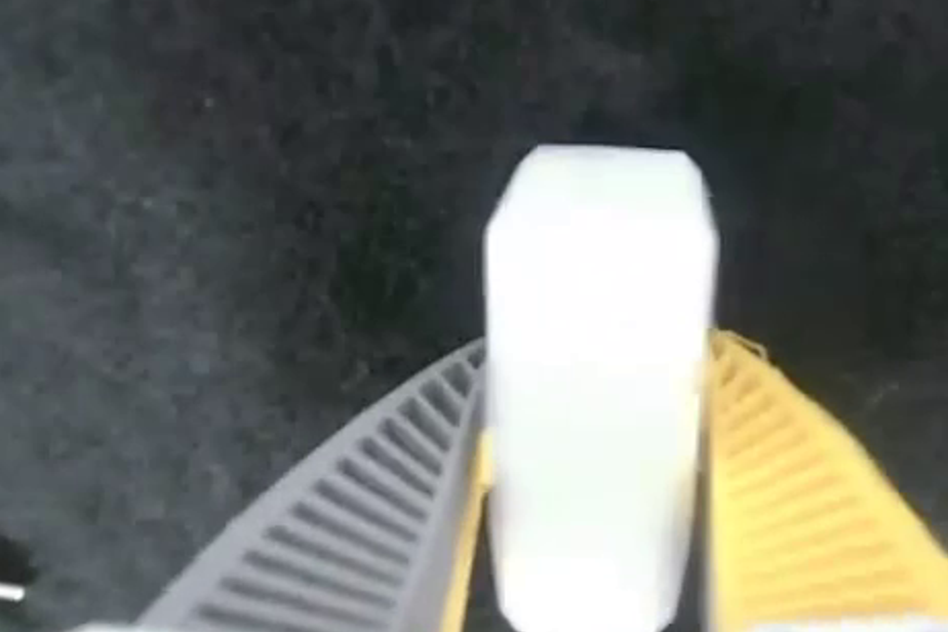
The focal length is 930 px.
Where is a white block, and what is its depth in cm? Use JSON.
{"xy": [600, 417], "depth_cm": 10.2}
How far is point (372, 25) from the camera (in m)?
0.106
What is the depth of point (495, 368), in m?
0.101
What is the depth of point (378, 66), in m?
0.108
